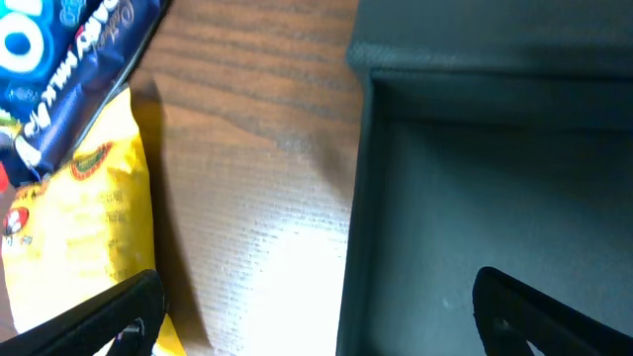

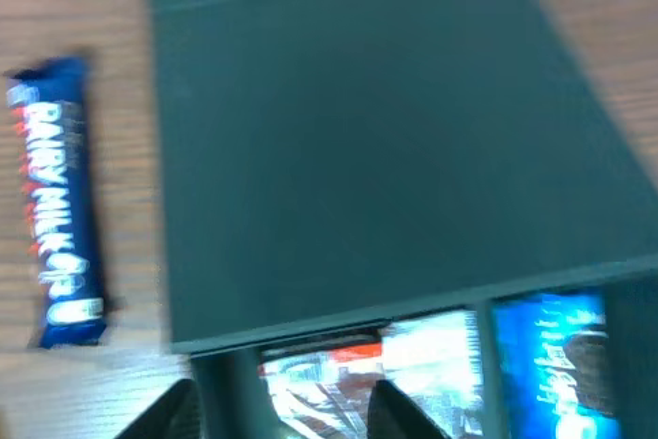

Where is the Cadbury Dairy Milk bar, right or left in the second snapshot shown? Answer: left
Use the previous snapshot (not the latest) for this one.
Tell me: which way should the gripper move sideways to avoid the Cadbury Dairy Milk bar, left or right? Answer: right
